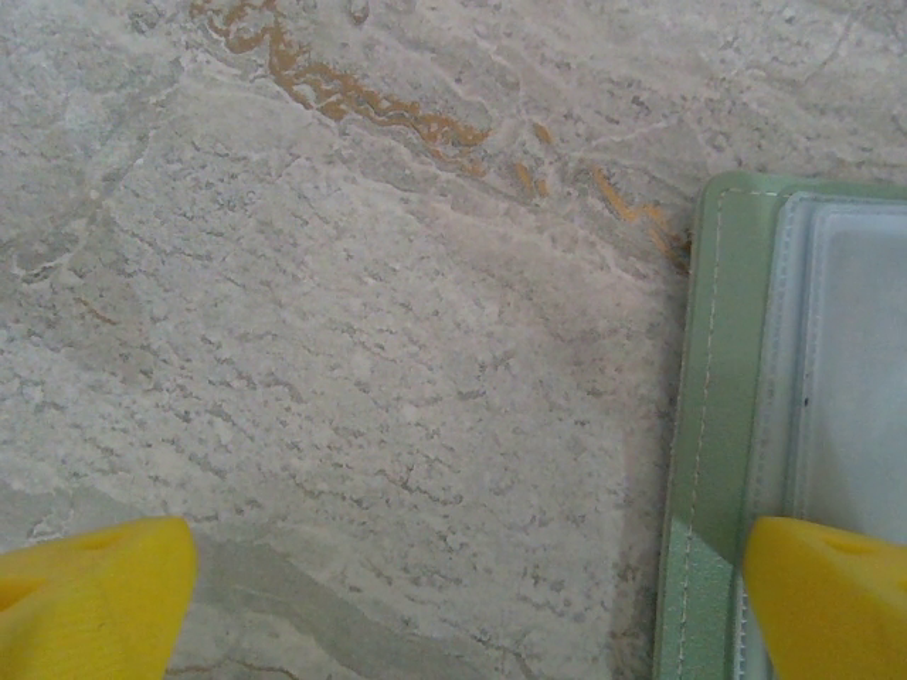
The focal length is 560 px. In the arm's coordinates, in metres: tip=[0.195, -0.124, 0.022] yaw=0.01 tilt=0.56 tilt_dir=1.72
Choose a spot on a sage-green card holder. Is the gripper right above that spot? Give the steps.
Sage-green card holder: at (791, 407)
Where the gripper would land: (473, 534)
Gap right in the image ~ 0.054 m
Gap up in the image ~ 0.023 m
Image right, in the arm's axes = (cos(yaw), sin(yaw)) = (cos(0.01), sin(0.01)) = (1.000, 0.010)
Image up, in the arm's axes = (-sin(yaw), cos(yaw)) = (-0.010, 1.000)
Move = gap right * image right + gap up * image up = 0.054 * (1.000, 0.010) + 0.023 * (-0.010, 1.000) = (0.054, 0.024) m
Goal = tip + move = (0.195, -0.124) + (0.054, 0.024) = (0.249, -0.100) m
Length of the move = sqrt(0.054**2 + 0.024**2) = 0.059 m
Lined up (within 0.02 m)? 0.059 >= 0.02, so no
